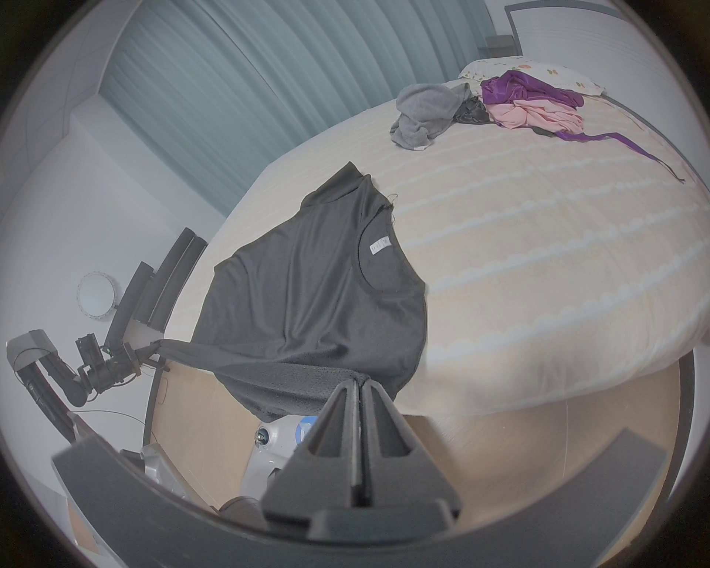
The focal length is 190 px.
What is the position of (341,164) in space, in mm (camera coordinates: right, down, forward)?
(-43, -374, 539)

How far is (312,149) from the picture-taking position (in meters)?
0.87

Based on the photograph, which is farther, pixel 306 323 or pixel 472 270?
pixel 306 323

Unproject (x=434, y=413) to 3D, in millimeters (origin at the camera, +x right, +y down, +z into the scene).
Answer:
(80, 131, 162)

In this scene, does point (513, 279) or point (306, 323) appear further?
point (306, 323)

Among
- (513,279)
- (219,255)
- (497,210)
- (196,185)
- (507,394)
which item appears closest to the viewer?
(507,394)

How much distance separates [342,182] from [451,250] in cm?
30.9

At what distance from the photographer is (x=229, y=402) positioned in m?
0.84

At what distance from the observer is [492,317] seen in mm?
164

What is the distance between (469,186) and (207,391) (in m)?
1.63

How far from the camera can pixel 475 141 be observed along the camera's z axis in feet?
1.02

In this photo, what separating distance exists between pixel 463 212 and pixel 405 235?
92 millimetres

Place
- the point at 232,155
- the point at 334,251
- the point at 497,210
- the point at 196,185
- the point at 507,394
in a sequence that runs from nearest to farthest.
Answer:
the point at 507,394 → the point at 497,210 → the point at 334,251 → the point at 232,155 → the point at 196,185

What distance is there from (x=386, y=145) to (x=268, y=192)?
0.57m

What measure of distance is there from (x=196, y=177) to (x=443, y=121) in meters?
2.65

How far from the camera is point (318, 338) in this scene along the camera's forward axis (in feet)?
0.78

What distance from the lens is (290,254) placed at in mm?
383

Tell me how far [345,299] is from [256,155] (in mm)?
2049

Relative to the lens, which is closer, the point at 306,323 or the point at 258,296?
the point at 306,323

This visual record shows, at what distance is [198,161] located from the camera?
1.52m

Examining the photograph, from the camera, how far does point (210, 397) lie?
939 mm

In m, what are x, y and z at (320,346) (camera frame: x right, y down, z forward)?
(-0.042, 0.076, 0.225)

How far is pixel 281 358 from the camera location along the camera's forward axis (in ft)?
0.81
